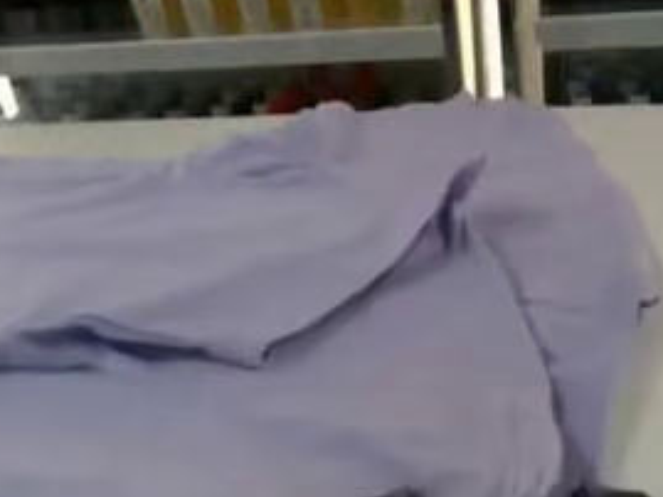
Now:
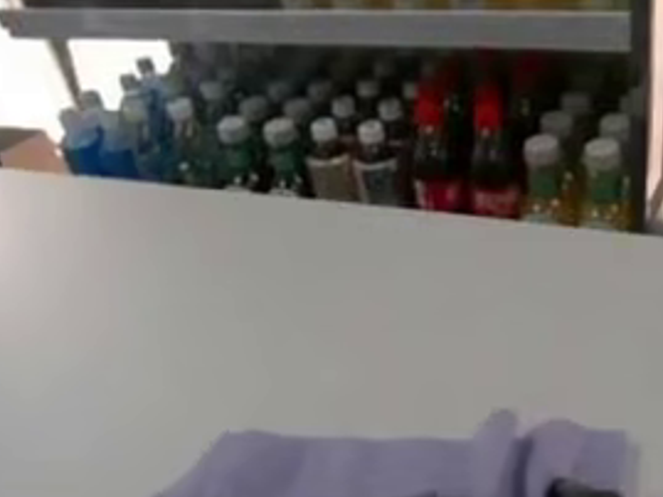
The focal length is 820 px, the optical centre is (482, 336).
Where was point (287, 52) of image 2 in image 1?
[140, 87]
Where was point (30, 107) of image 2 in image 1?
out of view
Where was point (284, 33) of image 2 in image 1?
[142, 61]
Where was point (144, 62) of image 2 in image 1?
out of view
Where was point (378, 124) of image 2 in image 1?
hidden
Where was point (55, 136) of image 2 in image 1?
out of view
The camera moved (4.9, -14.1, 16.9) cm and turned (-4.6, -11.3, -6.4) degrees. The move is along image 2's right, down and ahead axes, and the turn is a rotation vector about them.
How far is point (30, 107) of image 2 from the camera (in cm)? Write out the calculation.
In image 1: out of view, so can't triangulate
Depth by eye ≈ 218.2 cm
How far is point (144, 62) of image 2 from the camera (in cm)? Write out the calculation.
In image 1: out of view, so can't triangulate
Depth by eye ≈ 131.1 cm
